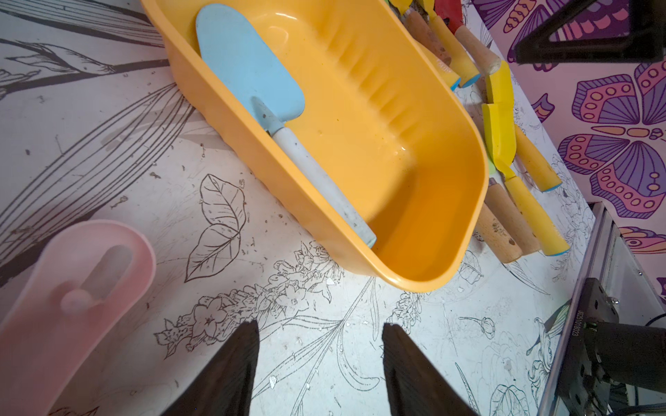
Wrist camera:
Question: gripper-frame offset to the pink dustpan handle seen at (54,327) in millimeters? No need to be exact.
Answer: left: 105 / up: 6 / back: 1

